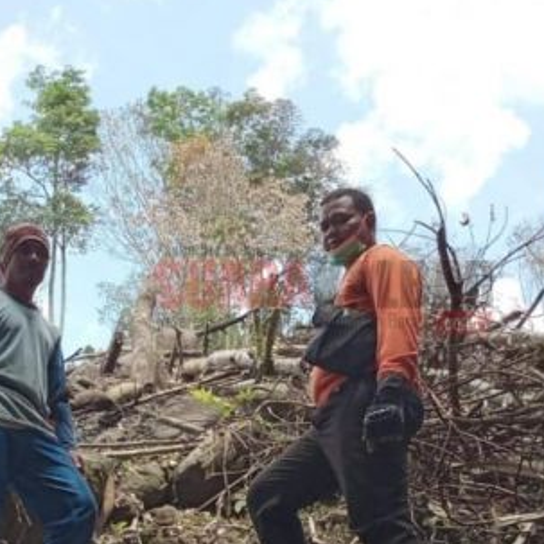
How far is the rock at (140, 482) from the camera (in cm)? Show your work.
Edges: (118, 485), (169, 485)
Real size: about 30.0 cm
Apparent size = 169 - 118 = 51 px
Focal length: about 980 px
Depth = focal length * real size / apparent size = 980 * 30.0 / 51 = 576.5 cm
